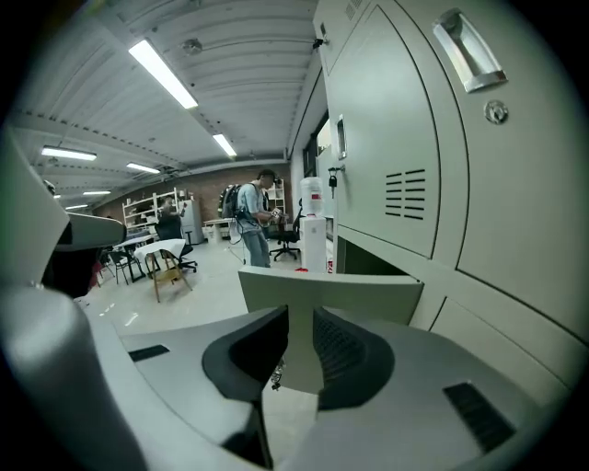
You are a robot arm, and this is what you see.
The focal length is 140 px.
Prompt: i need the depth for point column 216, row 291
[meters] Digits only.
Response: 1.77

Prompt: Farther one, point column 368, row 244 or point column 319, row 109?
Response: point column 319, row 109

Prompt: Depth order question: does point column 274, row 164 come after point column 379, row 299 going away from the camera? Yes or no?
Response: Yes

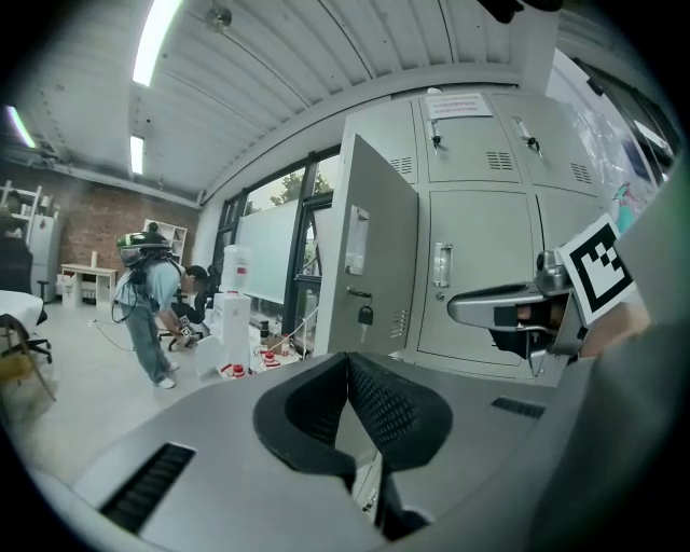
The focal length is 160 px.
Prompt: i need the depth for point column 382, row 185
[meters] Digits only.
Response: 0.29

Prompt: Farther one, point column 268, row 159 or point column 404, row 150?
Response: point column 268, row 159

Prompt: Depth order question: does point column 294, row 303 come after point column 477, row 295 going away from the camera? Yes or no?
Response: Yes

